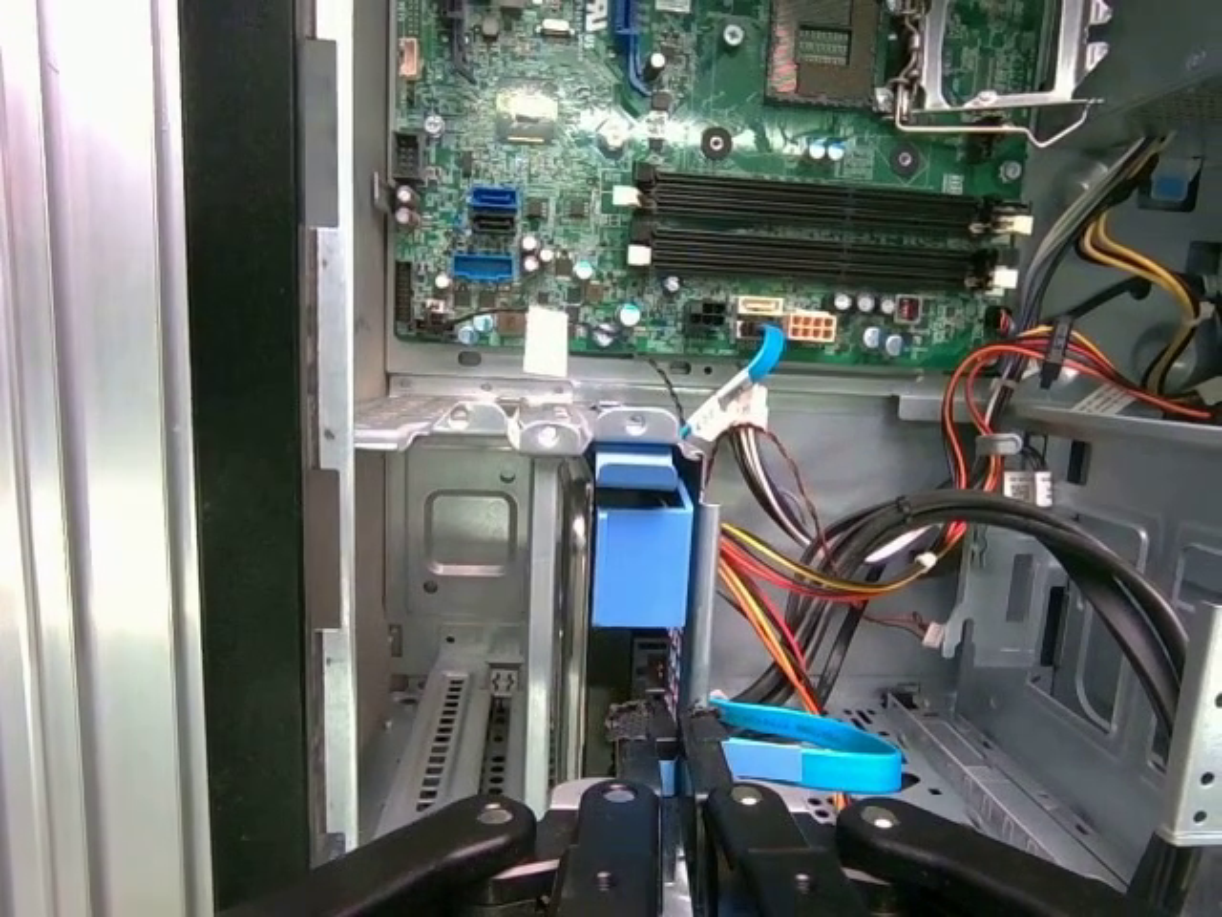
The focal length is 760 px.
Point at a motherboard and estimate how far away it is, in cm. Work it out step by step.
Location: (680, 172)
Opposite edges: (390, 184), (1020, 184)
Span in pixels = 1020 - 390 = 630 px
Real span: about 24.4 cm
Depth = focal length * real span / span in pixels = 760 * 24.4 / 630 = 29.4 cm
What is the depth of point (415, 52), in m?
0.270
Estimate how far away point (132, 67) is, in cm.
28.0
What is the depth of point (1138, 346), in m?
0.323
